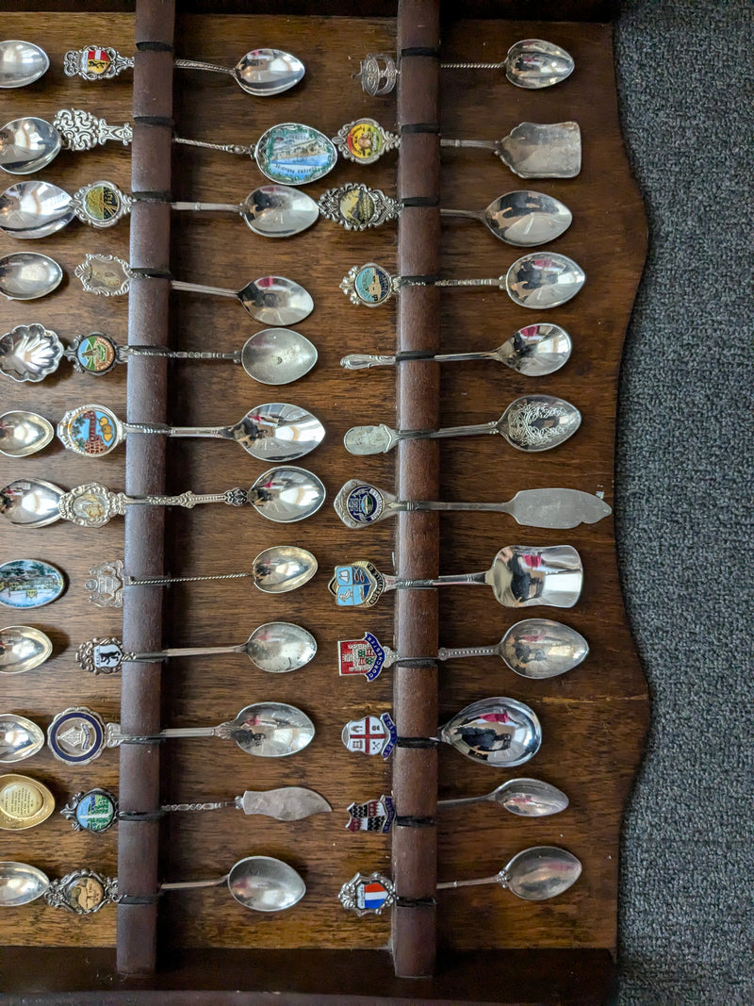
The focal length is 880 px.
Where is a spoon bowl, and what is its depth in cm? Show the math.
Position in the image: (495, 733)
Endpoints: (439, 730), (541, 734)
Apparent size = sqrt((541 - 439)**2 + (734 - 730)**2) = 102 px
Physical size ~ 4.5 cm
Distance from the camera = focal length * physical size / apparent size = 880 * 4.5 / 102 = 38.8 cm
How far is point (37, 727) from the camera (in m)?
0.394
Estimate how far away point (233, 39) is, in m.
0.406
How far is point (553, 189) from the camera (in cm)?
40.5
